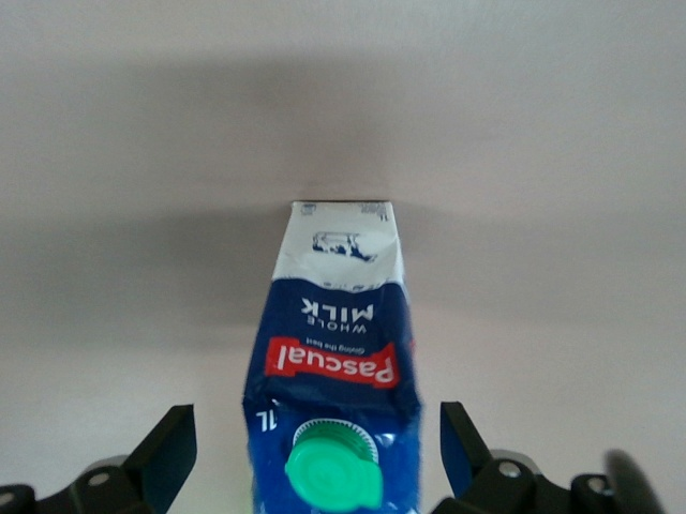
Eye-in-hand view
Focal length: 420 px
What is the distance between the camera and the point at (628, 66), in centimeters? It's 25.9 cm away.
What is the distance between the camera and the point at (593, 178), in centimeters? It's 29.5 cm away.
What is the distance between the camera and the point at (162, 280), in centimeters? It's 35.0 cm away.
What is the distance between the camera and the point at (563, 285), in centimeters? It's 34.0 cm away.
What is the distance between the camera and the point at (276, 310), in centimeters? It's 20.6 cm away.
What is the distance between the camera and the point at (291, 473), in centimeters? It's 15.7 cm away.
